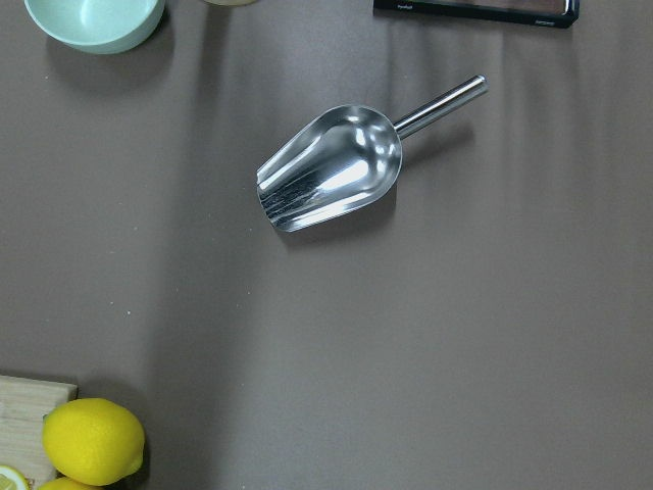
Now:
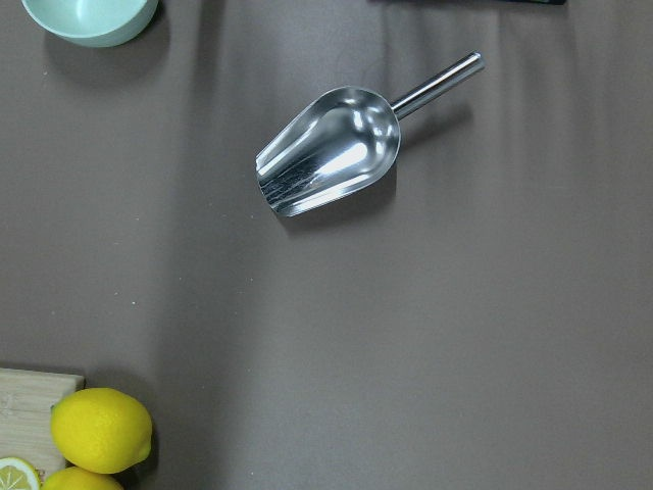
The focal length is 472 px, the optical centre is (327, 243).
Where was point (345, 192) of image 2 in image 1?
[345, 209]
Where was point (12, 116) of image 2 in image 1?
[12, 120]
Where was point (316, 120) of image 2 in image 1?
[319, 137]
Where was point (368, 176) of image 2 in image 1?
[369, 194]
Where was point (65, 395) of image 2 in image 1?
[58, 405]
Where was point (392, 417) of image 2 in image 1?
[384, 434]
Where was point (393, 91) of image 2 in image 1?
[396, 109]
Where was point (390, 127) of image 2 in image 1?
[392, 145]
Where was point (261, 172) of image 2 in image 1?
[262, 186]
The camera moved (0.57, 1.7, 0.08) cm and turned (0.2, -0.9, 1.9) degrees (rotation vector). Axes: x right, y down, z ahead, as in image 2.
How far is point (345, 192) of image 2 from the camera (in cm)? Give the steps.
In image 1: (345, 209)
Lens distortion: small
Without the rotation = (345, 209) rotated by (-0.2, 0.9, -1.9) degrees = (351, 210)
Disparity in y = 210 - 192 = 18 px
Pixels from centre = 210 - 243 = -33 px
Depth = (focal length * move down - pixels from centre * move ahead) / disparity = (472 * 1.7 - (-33) * 0.08) / 18 = (802.4 - (-2.64)) / 18 = 805.04 / 18 = 44.7 cm
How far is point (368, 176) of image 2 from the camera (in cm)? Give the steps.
In image 1: (369, 194)
Lens distortion: small
Without the rotation = (369, 194) rotated by (-0.2, 0.9, -1.9) degrees = (375, 194)
Disparity in y = 194 - 176 = 18 px
Pixels from centre = 194 - 243 = -49 px
Depth = (focal length * move down - pixels from centre * move ahead) / disparity = (472 * 1.7 - (-49) * 0.08) / 18 = (802.4 - (-3.92)) / 18 = 806.32 / 18 = 44.8 cm
